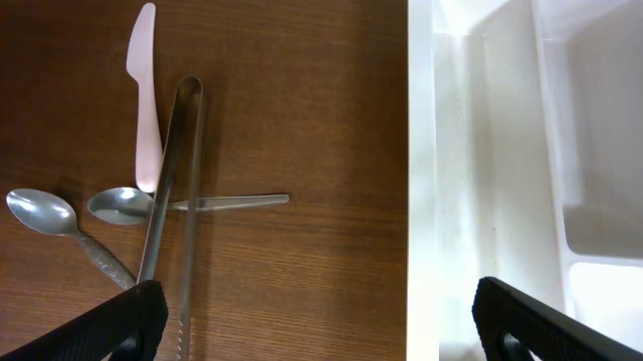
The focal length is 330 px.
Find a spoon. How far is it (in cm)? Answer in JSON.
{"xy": [43, 212], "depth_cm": 22.5}
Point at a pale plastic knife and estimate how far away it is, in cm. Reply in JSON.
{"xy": [139, 50], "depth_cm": 27.7}
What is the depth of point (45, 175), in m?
0.25
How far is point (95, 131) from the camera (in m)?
0.26
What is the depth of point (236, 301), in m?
0.23
